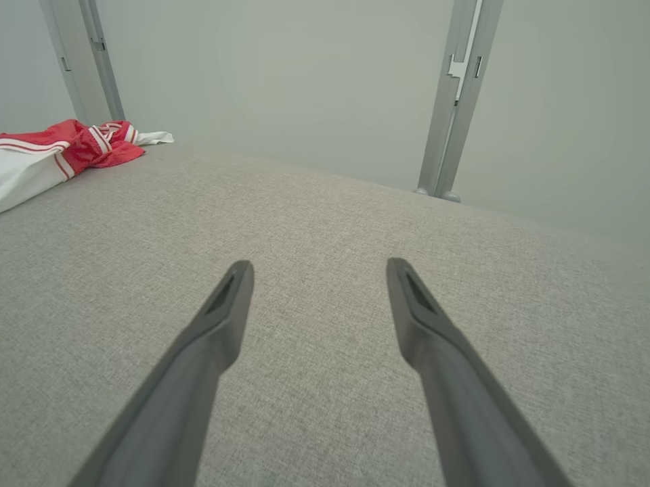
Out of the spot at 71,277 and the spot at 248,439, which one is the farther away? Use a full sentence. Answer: Of the spot at 71,277 and the spot at 248,439, the more distant from the viewpoint is the spot at 71,277.
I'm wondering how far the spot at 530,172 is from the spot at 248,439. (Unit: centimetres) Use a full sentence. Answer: From the spot at 248,439 to the spot at 530,172 it is 68.7 centimetres.
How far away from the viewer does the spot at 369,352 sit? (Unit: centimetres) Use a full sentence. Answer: The range from the camera to the spot at 369,352 is 21.6 centimetres.
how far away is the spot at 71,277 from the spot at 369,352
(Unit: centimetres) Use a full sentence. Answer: The 3D distance between the spot at 369,352 and the spot at 71,277 comes to 25.5 centimetres.
